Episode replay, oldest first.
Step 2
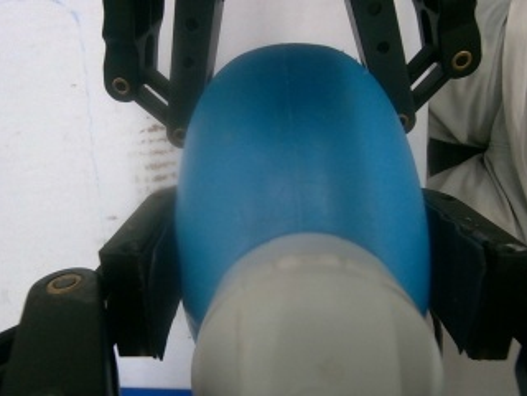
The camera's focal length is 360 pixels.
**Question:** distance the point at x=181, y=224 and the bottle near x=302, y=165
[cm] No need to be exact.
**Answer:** about 3 cm

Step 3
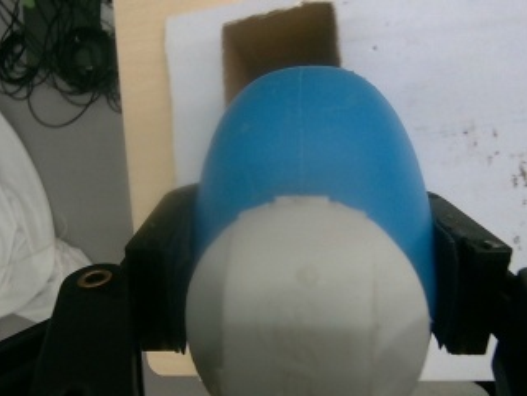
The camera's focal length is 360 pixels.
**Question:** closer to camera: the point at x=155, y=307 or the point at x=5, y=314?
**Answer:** the point at x=155, y=307

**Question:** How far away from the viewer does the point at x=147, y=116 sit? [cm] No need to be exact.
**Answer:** about 52 cm

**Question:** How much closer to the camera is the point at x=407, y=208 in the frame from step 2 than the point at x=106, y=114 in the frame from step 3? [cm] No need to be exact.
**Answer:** 121 cm

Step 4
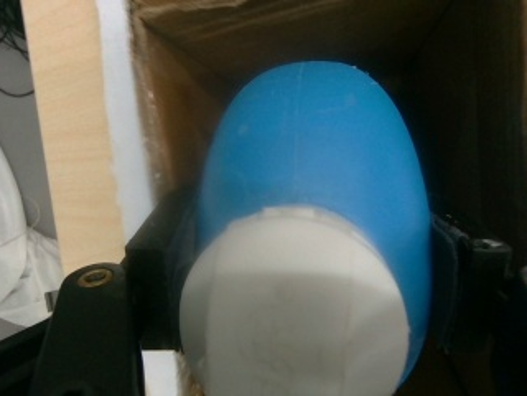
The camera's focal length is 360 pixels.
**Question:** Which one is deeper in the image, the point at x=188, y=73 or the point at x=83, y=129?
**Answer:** the point at x=83, y=129

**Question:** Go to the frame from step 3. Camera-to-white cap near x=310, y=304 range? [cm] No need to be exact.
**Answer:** about 6 cm

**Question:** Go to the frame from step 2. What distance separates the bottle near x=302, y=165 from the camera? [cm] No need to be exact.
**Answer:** about 7 cm

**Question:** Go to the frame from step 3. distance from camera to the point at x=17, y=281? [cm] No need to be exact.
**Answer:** about 130 cm

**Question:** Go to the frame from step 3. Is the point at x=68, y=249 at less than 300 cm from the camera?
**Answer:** yes

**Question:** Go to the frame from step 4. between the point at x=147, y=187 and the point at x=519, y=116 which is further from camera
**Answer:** the point at x=147, y=187

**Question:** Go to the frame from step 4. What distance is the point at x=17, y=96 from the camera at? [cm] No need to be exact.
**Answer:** about 112 cm

